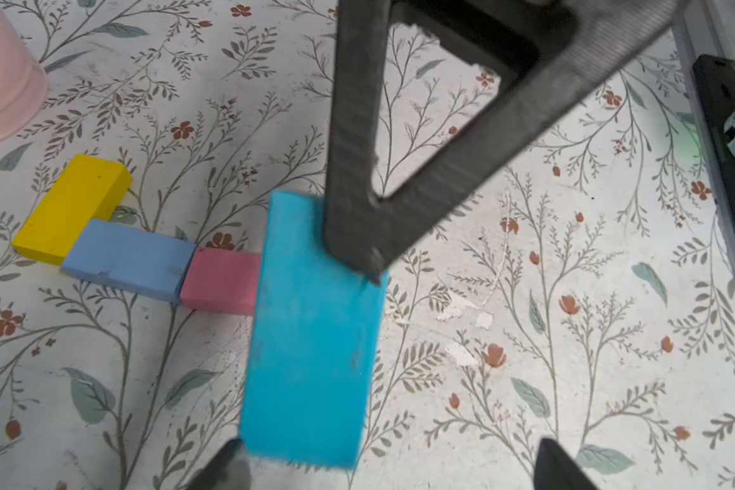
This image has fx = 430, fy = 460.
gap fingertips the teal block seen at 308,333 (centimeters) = 3.2
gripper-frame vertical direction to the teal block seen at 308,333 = up
